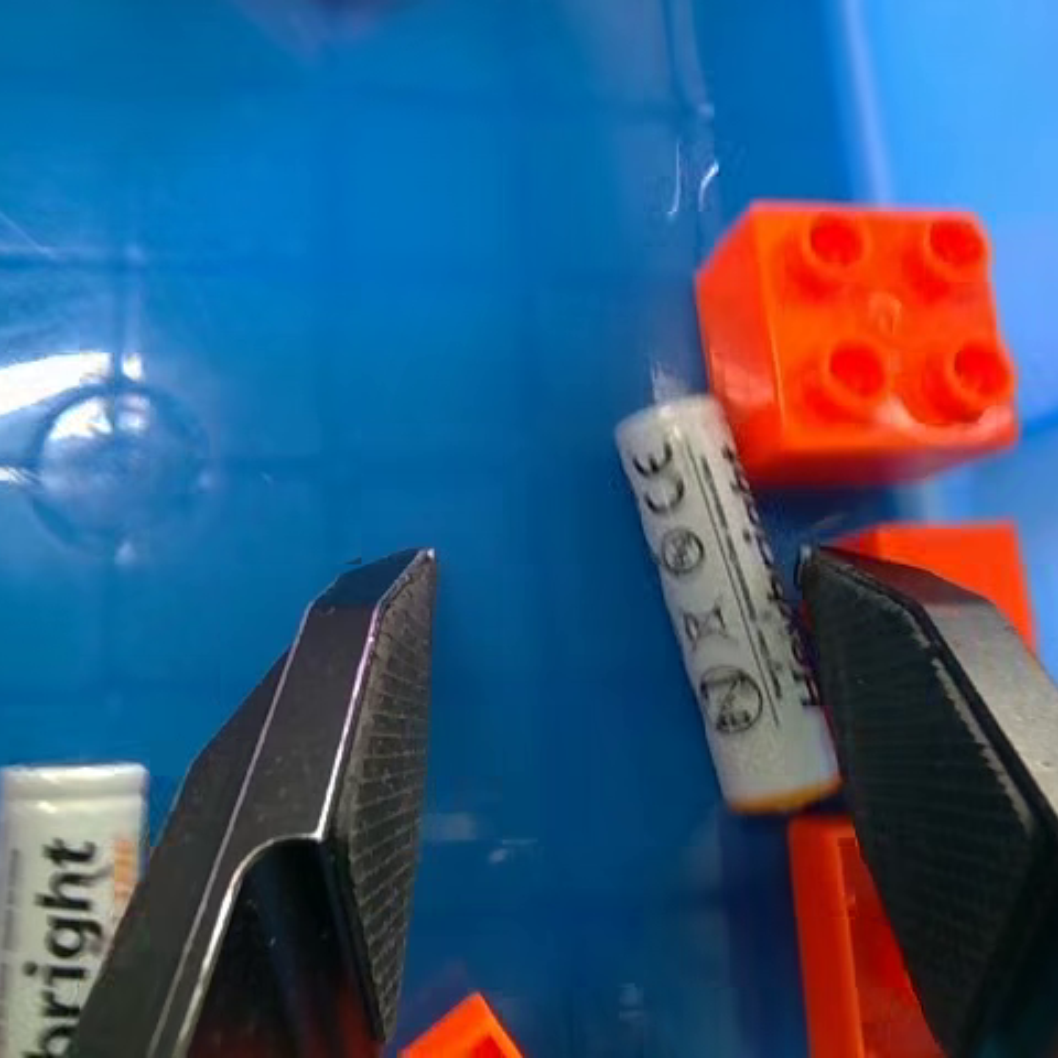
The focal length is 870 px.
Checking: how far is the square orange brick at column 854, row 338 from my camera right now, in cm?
roughly 9.9 centimeters
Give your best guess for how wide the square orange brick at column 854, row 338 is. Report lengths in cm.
roughly 3.5 centimeters
